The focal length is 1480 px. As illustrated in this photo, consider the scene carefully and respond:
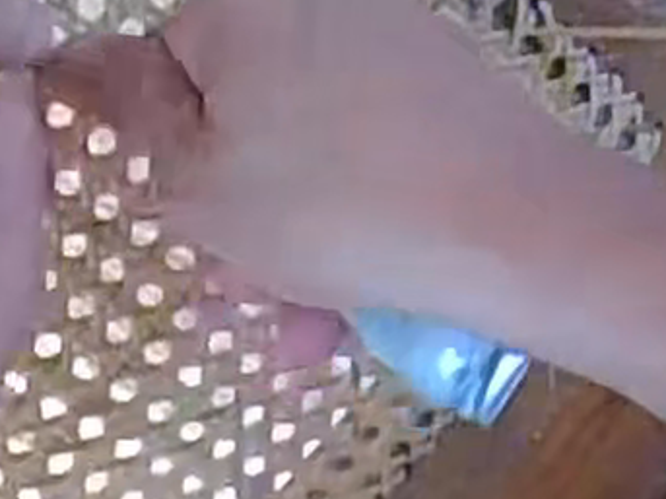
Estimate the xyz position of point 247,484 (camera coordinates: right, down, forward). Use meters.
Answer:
(-0.024, 0.067, 0.435)

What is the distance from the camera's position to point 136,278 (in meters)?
0.39

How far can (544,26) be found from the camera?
0.40 meters

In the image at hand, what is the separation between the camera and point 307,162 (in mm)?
291

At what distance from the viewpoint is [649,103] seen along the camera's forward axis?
429 millimetres

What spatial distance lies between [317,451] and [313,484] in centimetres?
1.1

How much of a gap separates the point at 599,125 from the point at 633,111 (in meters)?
0.01

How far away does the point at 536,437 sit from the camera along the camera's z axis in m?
0.47

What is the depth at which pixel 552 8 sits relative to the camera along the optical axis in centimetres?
40.1

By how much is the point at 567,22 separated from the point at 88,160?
0.14 meters

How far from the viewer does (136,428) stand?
1.358 ft

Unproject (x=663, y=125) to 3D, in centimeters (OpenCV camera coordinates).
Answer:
(9.8, -3.7, 43.4)

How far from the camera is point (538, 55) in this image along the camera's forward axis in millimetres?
407

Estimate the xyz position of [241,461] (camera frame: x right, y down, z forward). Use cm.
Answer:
(-2.5, 6.0, 43.1)

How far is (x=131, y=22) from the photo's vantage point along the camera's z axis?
1.182 ft
